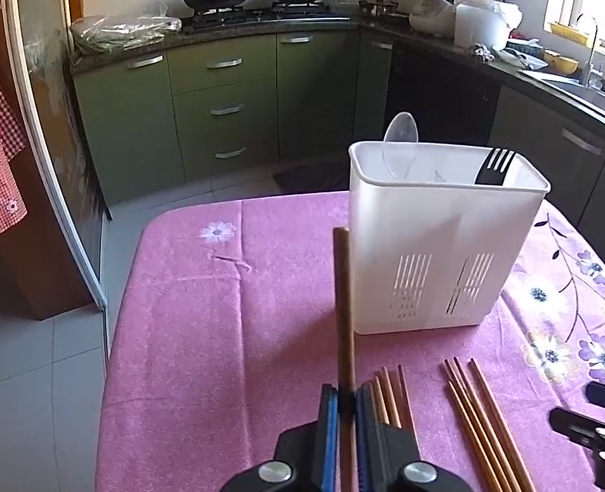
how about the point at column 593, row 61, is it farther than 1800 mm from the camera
no

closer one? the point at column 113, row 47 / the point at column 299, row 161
point at column 113, row 47

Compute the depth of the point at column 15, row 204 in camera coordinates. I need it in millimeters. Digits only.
903

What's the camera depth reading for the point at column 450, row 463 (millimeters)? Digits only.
242

